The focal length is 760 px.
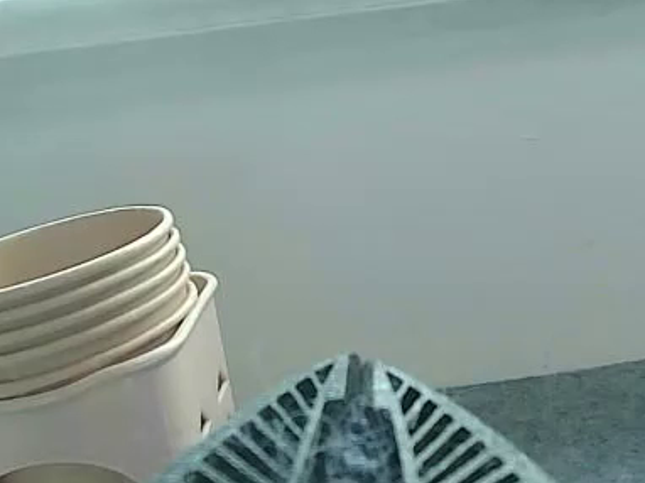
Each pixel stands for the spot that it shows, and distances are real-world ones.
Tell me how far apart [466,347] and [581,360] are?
0.076 meters

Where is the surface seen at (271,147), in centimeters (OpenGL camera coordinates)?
(-3.0, 5.6, -45.9)

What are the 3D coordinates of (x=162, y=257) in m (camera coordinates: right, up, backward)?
(-0.043, -0.004, -0.216)

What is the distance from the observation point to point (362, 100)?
44.5cm

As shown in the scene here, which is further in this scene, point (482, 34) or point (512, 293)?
point (512, 293)

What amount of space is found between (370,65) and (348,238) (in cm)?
10.7

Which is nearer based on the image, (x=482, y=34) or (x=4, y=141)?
(x=482, y=34)

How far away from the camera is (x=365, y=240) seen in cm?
47.1

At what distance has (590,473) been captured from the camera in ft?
1.235

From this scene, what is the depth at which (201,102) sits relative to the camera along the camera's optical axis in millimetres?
455

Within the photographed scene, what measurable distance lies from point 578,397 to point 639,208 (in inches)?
4.79

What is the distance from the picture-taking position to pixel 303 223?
0.471 meters

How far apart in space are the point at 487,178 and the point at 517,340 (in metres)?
0.109

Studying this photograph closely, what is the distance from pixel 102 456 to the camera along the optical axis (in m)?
0.209

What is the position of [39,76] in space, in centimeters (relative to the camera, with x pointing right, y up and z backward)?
(-16.1, 9.5, -46.0)

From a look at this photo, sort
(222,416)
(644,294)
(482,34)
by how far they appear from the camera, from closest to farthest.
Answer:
1. (222,416)
2. (482,34)
3. (644,294)

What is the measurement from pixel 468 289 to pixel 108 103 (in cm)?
24.2

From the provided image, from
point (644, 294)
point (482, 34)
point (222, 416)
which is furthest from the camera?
point (644, 294)

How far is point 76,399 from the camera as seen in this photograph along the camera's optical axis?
0.667ft

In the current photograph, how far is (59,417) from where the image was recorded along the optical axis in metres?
0.205

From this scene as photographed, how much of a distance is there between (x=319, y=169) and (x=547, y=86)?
0.144 metres

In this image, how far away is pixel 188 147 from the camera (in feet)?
1.522

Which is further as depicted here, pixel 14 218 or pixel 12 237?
pixel 14 218
